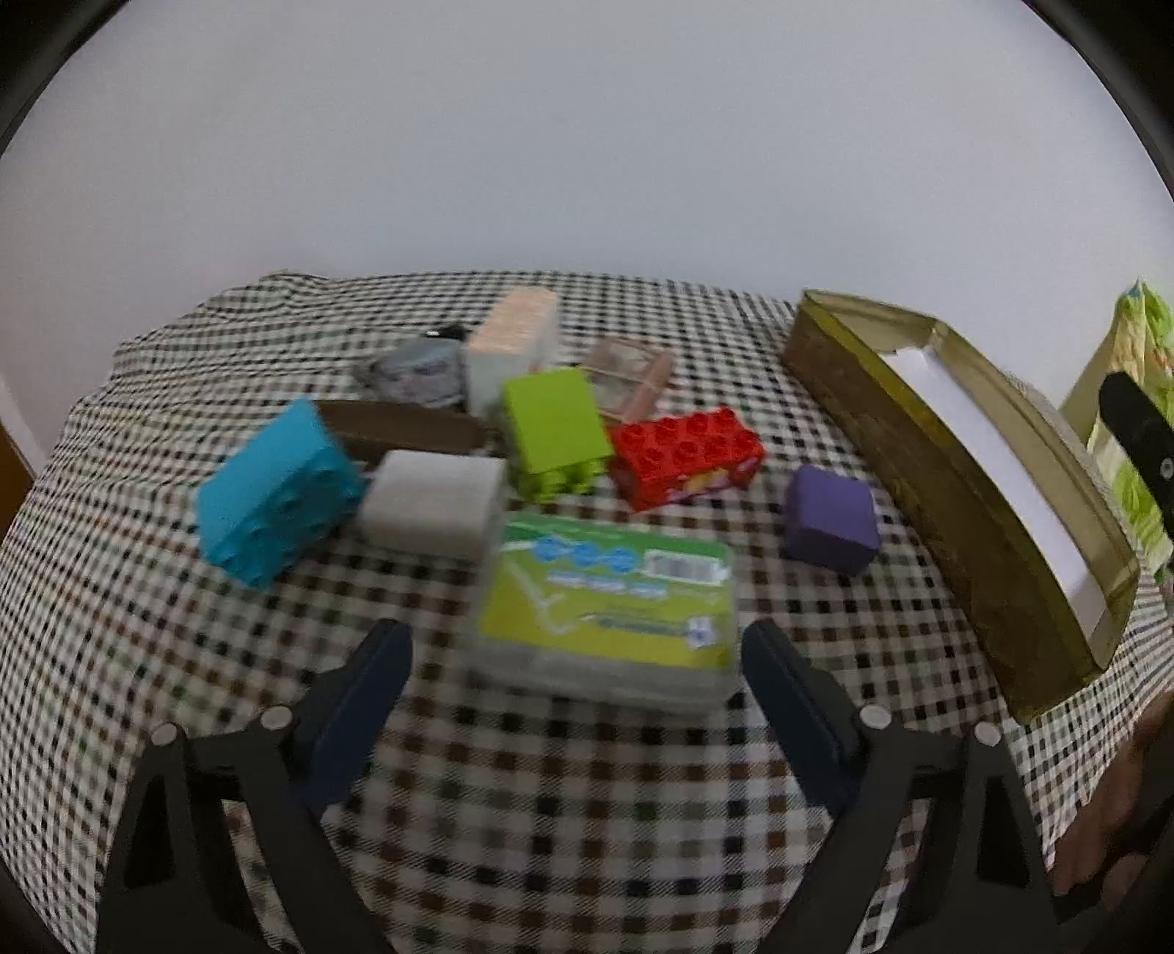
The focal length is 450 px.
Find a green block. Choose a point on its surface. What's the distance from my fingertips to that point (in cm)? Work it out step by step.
Where the fingertips would meet: at (576, 621), depth ~ 13.1 cm
Green block: at (560, 439), depth ~ 16.4 cm
Ahead = object depth - fingertip depth = 16.4 - 13.1 = 3.3 cm
Right of the fingertips ~ -0.6 cm
Down from the fingertips ~ -5.8 cm
Total distance = sqrt(ahead**2 + right**2 + down**2) = sqrt(3.3**2 + (-0.6)**2 + (-5.8)**2) = 6.7 cm
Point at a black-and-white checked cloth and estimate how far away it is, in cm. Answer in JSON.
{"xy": [507, 820], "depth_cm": 10.5}
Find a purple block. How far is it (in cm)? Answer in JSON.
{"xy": [829, 514], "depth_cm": 16.7}
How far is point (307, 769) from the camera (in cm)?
5.5
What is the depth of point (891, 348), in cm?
30.2
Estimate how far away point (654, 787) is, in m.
0.114
